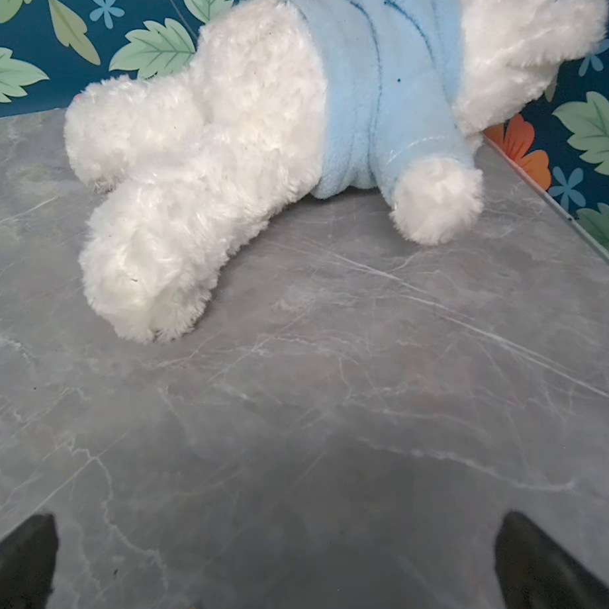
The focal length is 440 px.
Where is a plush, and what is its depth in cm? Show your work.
Location: (341, 87)
Opposite edges: (88, 232), (608, 8)
Apparent size = sqrt((608 - 88)^2 + (232 - 8)^2) = 566 px
True size: about 27.0 cm
Depth = focal length * true size / apparent size = 440 * 27.0 / 566 = 21.0 cm
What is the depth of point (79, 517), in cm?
17.3
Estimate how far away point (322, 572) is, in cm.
15.9
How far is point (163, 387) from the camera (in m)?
0.207
